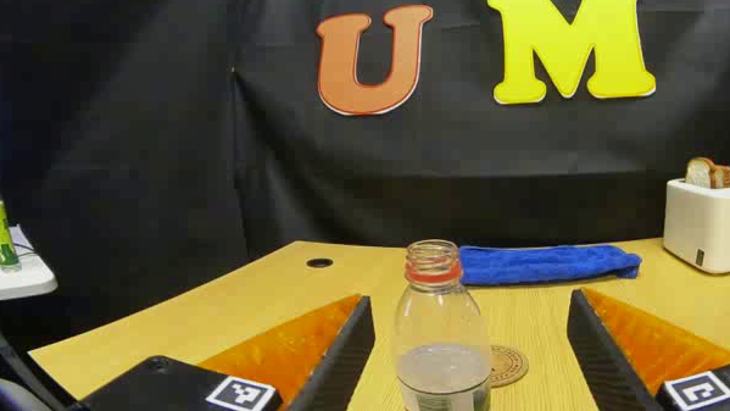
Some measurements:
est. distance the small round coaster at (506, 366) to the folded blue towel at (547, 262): 27.1 cm
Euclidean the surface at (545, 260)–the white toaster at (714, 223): 27.2 cm
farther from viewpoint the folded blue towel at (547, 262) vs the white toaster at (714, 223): The folded blue towel
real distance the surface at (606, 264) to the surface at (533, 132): 31.5 cm
